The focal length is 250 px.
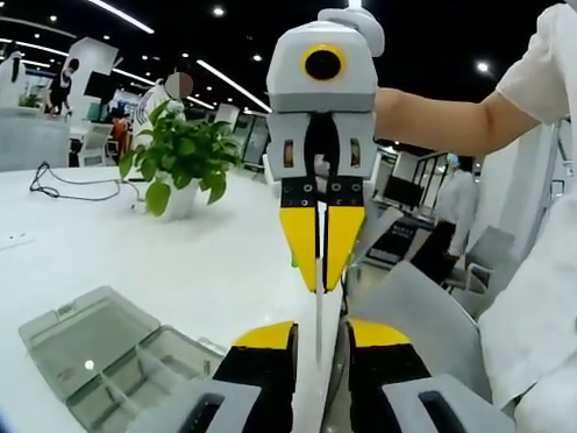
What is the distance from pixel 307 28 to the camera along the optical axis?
4.79 inches

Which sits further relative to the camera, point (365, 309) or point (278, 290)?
point (278, 290)

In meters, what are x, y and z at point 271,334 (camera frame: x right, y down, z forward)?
(-0.008, 0.049, 0.093)

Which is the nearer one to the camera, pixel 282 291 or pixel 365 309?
pixel 365 309

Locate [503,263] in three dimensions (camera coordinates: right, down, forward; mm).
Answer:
(1707, 396, 1385)

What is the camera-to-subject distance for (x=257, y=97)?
16.286ft

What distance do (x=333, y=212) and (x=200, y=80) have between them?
5.979 meters

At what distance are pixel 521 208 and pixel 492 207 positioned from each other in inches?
20.14

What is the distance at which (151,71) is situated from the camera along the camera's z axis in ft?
14.111

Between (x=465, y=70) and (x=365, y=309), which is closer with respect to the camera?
(x=365, y=309)

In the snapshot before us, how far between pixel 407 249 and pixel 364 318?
2827 mm

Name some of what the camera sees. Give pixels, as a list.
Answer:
- clear divider (317, 326)

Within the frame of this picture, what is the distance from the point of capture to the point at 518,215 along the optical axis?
1.355m

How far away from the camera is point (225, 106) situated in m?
5.130

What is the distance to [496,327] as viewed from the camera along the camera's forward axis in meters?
0.126

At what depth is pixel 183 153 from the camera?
1.897 ft

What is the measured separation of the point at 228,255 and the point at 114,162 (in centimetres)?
401.1

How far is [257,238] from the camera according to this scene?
0.723 m
